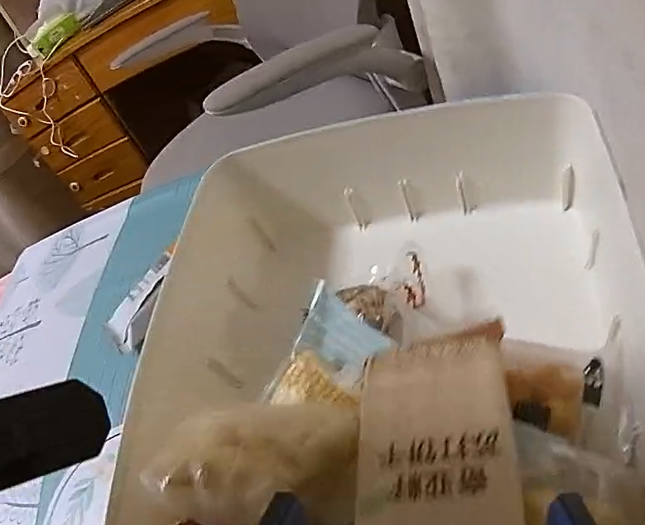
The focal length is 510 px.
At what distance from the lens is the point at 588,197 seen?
0.28 m

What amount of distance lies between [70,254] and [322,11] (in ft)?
1.70

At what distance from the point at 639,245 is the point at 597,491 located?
0.346 ft

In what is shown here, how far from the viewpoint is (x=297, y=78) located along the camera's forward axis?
1.868 ft

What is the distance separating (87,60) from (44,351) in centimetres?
99.9

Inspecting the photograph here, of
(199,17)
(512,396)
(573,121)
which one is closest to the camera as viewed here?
(512,396)

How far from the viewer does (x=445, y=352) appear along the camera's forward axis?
20.2 cm

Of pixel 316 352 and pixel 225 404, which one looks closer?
pixel 316 352

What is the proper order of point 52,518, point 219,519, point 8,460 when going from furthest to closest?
point 52,518 → point 219,519 → point 8,460

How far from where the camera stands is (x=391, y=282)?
33.0cm

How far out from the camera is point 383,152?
13.10 inches

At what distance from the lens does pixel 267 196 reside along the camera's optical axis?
0.36m

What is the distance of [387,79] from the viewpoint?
73.3 centimetres

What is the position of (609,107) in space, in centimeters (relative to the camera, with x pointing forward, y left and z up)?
(21.3, -13.4, 8.3)

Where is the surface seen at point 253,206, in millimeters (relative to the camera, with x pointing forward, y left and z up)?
(361, 49, 41)

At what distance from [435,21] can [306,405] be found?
39.7 cm

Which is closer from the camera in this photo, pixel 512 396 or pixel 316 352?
pixel 512 396

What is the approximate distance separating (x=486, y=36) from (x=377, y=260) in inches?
10.04

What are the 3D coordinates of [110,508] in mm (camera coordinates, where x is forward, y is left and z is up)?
(201, 104, -105)

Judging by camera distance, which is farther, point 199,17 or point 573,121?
point 199,17

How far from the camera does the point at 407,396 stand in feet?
0.63

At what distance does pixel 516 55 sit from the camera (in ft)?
1.39

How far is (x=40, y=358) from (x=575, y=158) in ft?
1.64
